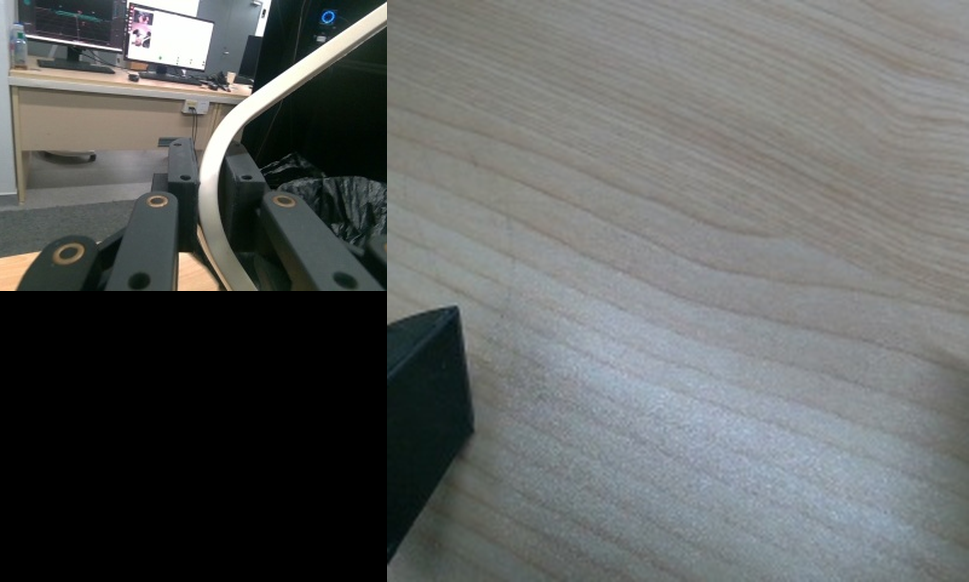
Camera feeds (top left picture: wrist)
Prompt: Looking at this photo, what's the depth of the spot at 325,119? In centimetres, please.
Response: That's 149.0 cm.

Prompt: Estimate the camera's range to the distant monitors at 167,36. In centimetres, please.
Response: That's 179.8 cm.

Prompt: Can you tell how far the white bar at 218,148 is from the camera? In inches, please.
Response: That's 3.6 in.

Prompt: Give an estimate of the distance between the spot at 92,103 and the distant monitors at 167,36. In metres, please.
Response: Close to 0.753 m.

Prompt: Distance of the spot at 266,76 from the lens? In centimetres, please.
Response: The depth is 149.8 cm.

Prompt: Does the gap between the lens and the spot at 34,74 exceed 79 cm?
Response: Yes.

